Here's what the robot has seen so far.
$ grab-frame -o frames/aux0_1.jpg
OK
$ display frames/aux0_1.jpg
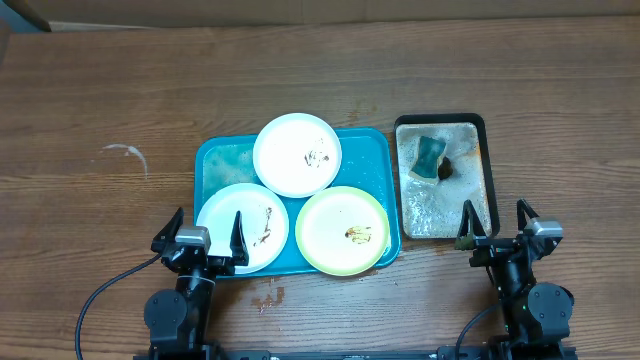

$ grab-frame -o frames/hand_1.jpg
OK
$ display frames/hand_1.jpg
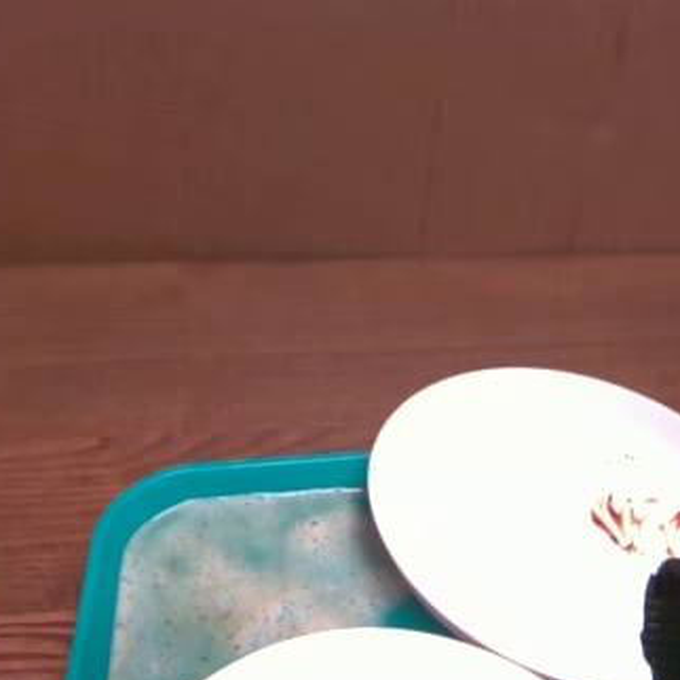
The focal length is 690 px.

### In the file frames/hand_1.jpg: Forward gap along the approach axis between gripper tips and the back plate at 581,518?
19.1 cm

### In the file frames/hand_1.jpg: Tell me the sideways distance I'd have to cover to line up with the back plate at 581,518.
Right by 13.0 cm

